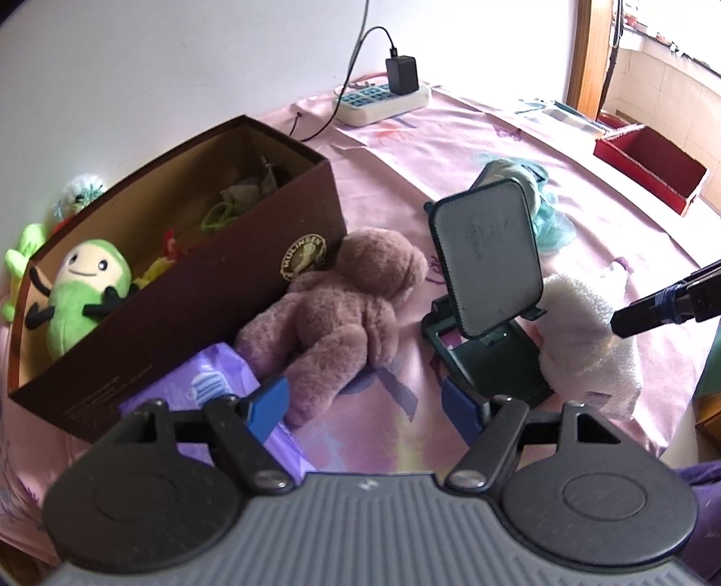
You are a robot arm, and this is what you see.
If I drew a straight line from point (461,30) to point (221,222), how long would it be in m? That's roughly 0.866 metres.
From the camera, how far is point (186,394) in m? Close to 0.175 metres.
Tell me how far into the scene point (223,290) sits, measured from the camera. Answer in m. Roughly 0.224 metres from the viewpoint.
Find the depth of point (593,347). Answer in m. Approximately 0.179 metres.
